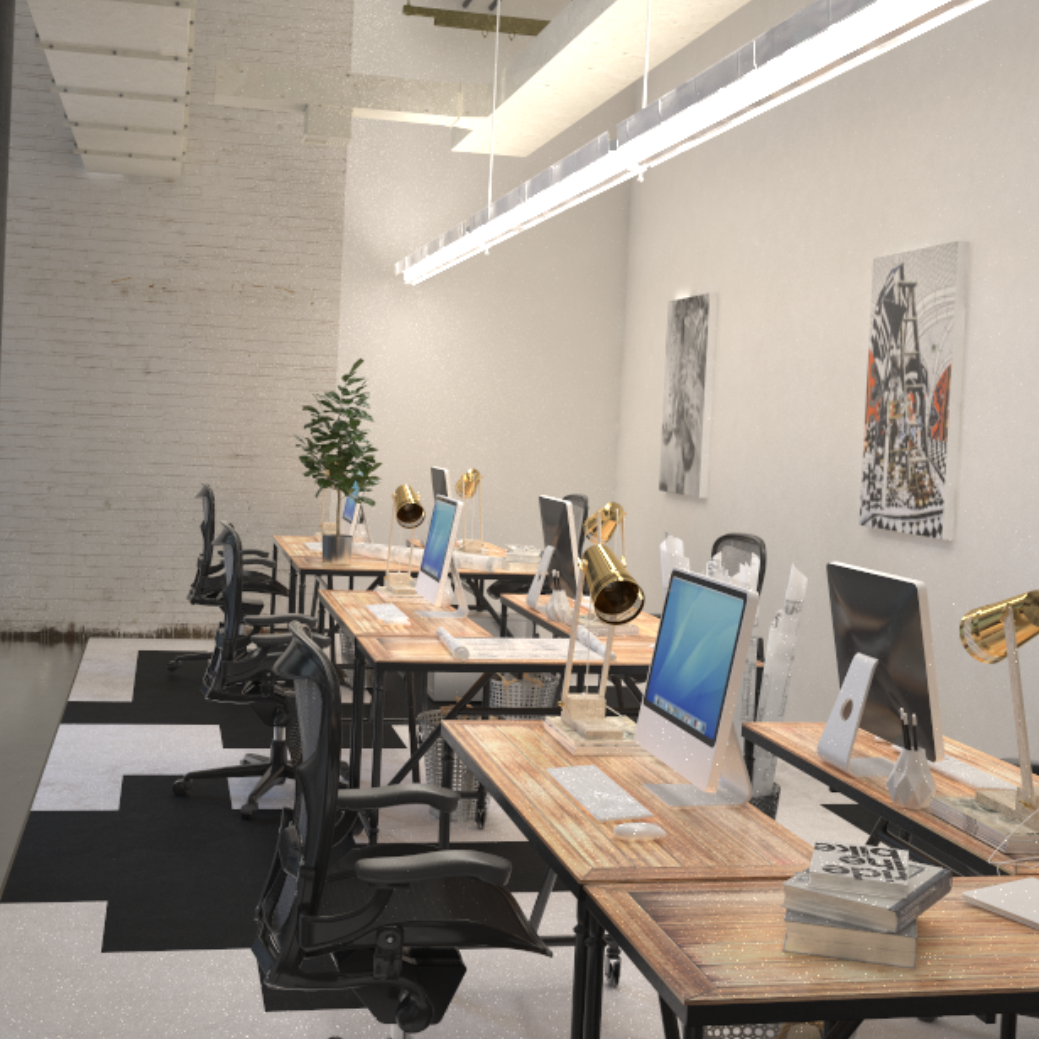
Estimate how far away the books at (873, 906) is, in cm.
244.3
